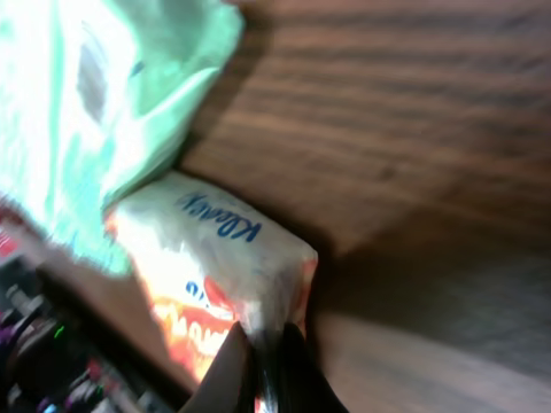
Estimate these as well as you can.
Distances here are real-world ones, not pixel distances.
**Question:** how far the spot at pixel [437, 381] from the spot at pixel [253, 246]
Roughly is fine. Say it as you would aloud.
**Answer:** Five centimetres.

**Question:** which one closer to camera, the spot at pixel [253, 246] or the spot at pixel [92, 355]?
**Answer:** The spot at pixel [253, 246].

**Question:** What is the depth value of the spot at pixel [133, 359]? Roughly is fine. Say it as you would aloud.
**Answer:** Thirty-six centimetres.

**Question:** Report the depth value at the spot at pixel [155, 146]. Roughly is fine. Say it as you would aloud.
**Answer:** Eight centimetres.

**Question:** Please report the distance between the lens and the spot at pixel [437, 381]. Roughly is fine. Say it as you would aloud.
**Answer:** Eight centimetres.

**Question:** How far away from the viewer does the spot at pixel [28, 347] sit? Roughly is fine. Say it as you would aloud.
**Answer:** Thirty-eight centimetres.

